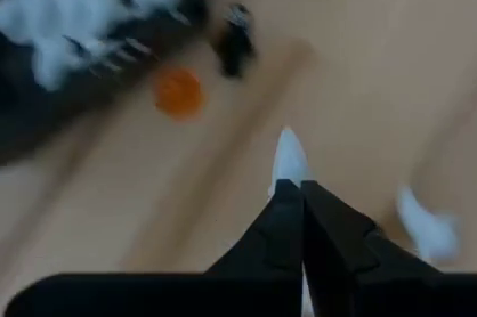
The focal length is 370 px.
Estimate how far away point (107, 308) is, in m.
0.035
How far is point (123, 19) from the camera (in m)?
0.184
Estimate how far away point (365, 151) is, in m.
0.173
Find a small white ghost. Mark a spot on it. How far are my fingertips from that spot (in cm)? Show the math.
Where the fingertips would meet: pixel (308, 202), depth ≈ 11.0 cm
Small white ghost: pixel (429, 227), depth ≈ 16.3 cm
Ahead = object depth − fingertip depth = 16.3 − 11.0 = 5.3 cm
Right of the fingertips ≈ 5.9 cm
Down from the fingertips ≈ 2.1 cm
Total distance = √(ahead² + right² + down²) = √(5.3² + 5.9² + 2.1²) = 8.2 cm
